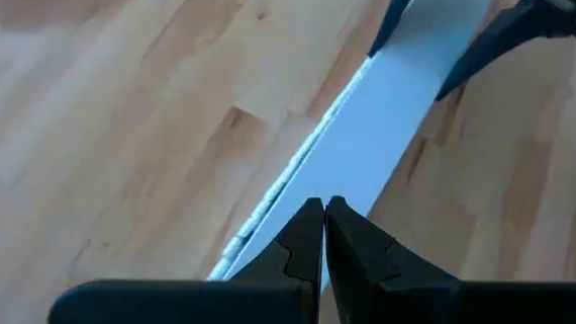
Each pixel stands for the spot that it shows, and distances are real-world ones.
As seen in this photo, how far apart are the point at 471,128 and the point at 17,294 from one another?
37.3cm

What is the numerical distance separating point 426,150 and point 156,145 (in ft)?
0.739

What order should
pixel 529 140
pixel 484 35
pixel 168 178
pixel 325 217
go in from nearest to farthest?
pixel 325 217, pixel 484 35, pixel 168 178, pixel 529 140

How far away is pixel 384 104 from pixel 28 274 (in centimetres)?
26.7

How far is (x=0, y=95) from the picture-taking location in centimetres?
26.2

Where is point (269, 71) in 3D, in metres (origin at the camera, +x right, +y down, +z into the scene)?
(-0.017, -0.080, 0.290)

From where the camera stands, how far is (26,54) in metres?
0.276

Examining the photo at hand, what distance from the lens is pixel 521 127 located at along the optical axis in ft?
0.970

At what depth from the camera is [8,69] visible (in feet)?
0.886

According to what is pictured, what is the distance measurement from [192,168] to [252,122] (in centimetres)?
6.1

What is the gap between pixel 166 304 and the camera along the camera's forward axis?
0.035m

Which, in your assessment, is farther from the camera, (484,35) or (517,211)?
(517,211)

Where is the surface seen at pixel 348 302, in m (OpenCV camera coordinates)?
(0.014, 0.033, 0.077)

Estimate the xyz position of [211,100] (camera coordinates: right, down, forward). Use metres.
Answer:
(-0.064, -0.052, 0.277)

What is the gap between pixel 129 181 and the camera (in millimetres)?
250

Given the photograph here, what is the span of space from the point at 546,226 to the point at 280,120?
23.8 centimetres

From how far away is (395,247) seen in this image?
2.78 inches

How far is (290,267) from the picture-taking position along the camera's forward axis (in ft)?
0.204

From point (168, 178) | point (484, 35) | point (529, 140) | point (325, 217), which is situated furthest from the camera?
point (529, 140)

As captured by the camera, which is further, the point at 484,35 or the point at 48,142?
the point at 48,142

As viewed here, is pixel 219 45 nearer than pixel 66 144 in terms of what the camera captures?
No

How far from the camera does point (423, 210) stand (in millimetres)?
263
